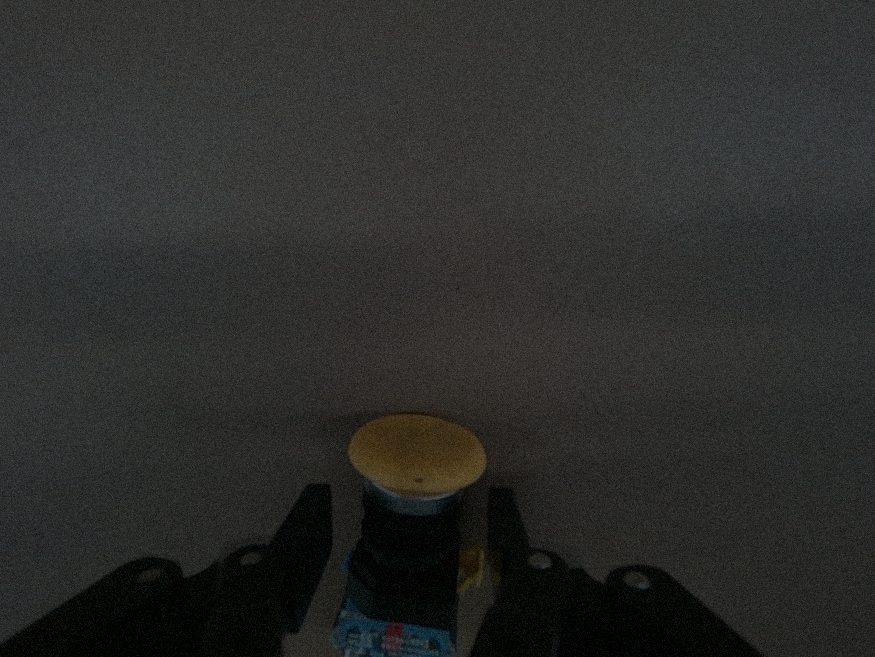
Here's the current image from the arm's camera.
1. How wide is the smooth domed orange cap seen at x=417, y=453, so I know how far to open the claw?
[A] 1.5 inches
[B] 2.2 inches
A
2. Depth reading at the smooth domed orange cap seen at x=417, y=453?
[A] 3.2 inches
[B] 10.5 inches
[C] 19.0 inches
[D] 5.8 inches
D
